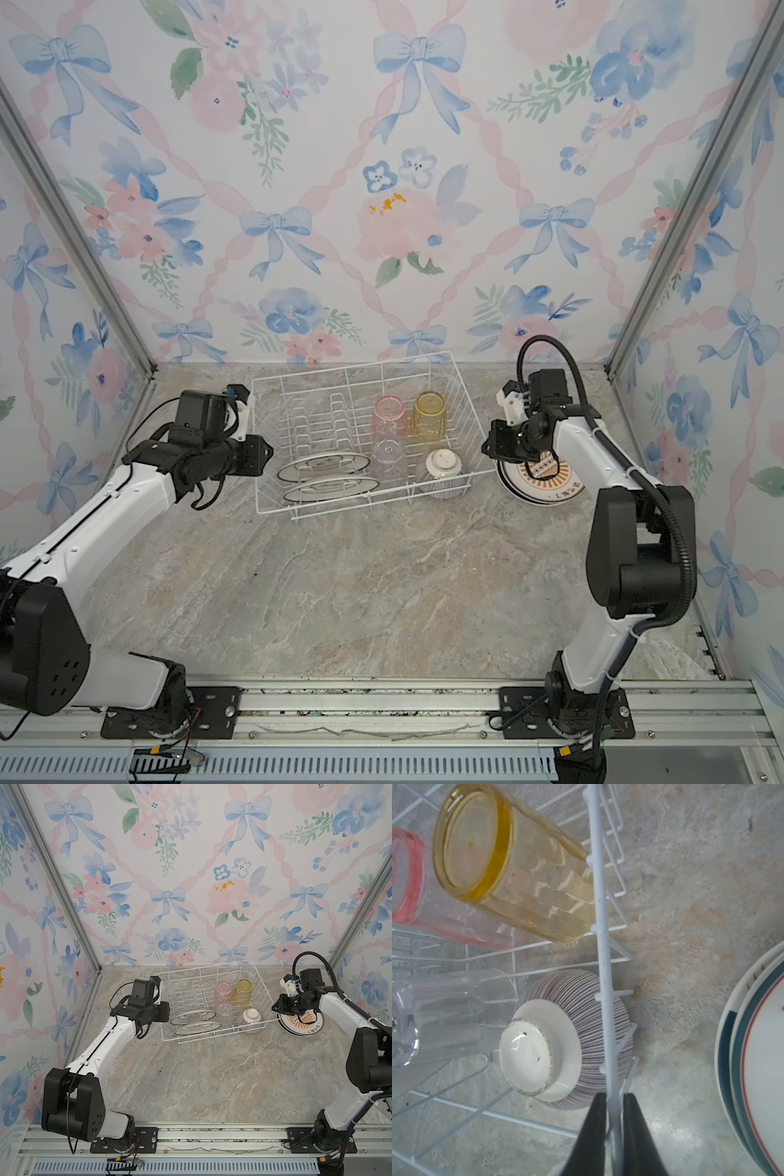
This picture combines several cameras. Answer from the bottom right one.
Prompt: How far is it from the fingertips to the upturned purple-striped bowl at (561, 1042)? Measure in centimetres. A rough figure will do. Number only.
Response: 6

